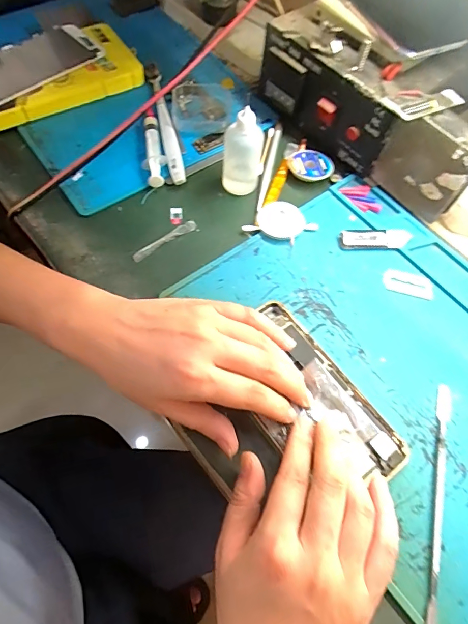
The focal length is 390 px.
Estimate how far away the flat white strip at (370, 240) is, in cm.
36.9
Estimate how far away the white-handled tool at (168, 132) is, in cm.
42.7
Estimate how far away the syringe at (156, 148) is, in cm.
40.8
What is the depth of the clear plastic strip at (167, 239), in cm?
36.4
